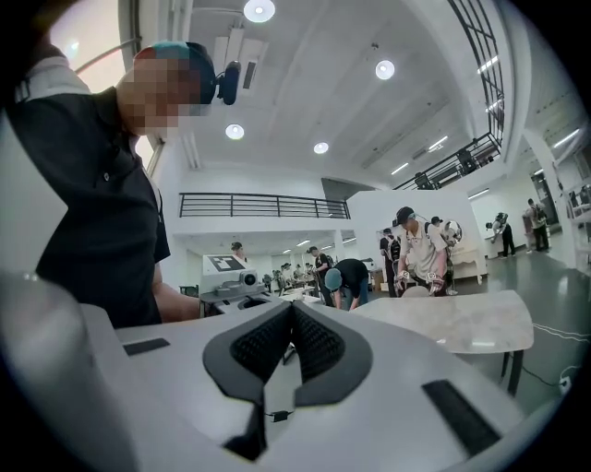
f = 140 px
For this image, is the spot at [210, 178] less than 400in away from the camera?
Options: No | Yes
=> Yes
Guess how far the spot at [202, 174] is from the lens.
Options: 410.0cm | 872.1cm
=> 410.0cm
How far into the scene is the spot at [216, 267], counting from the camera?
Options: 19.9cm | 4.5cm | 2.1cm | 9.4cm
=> 19.9cm
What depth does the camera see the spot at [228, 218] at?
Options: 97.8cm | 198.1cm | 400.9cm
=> 400.9cm
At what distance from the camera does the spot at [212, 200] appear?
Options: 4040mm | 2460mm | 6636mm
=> 4040mm
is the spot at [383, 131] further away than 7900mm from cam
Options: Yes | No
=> No
